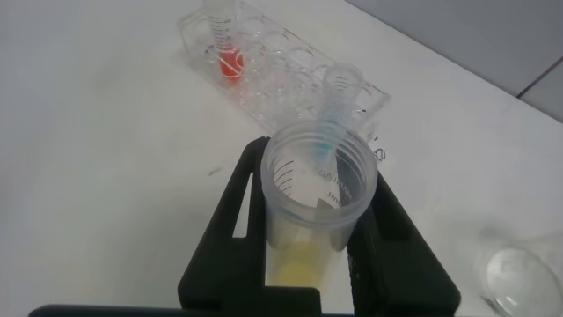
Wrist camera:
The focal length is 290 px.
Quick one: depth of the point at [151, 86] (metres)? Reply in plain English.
0.388 m.
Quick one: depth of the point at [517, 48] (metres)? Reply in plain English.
0.328 m.
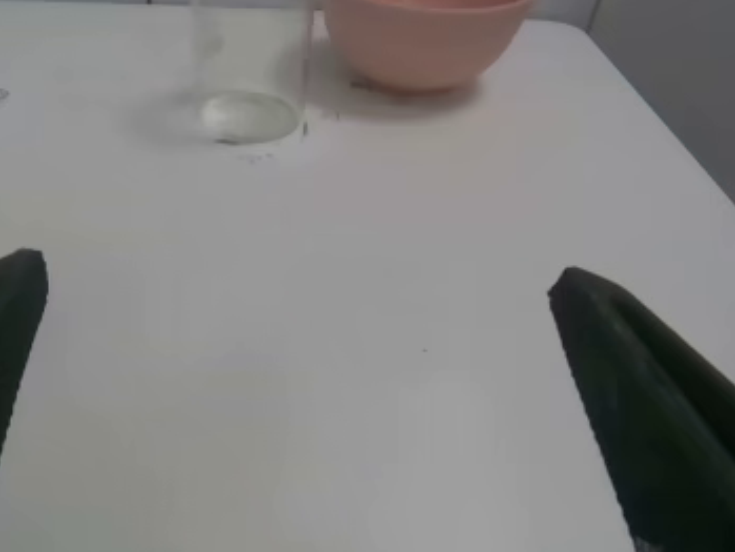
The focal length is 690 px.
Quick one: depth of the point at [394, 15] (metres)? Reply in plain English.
0.439 m.
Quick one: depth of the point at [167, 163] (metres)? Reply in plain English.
0.406 m.
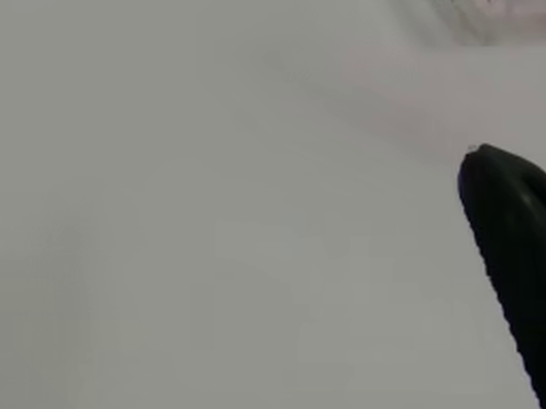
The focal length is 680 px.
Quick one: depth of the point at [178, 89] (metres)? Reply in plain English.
0.395 m.
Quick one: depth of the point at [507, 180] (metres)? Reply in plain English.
0.109 m.
